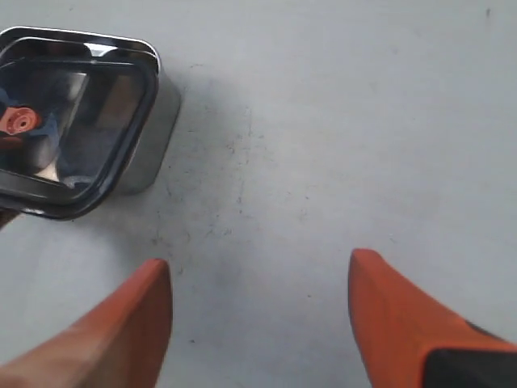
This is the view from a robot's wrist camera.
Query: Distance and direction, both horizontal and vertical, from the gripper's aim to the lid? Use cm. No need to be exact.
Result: left: 16 cm, then up: 0 cm
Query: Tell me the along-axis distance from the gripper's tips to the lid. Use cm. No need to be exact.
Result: about 24 cm
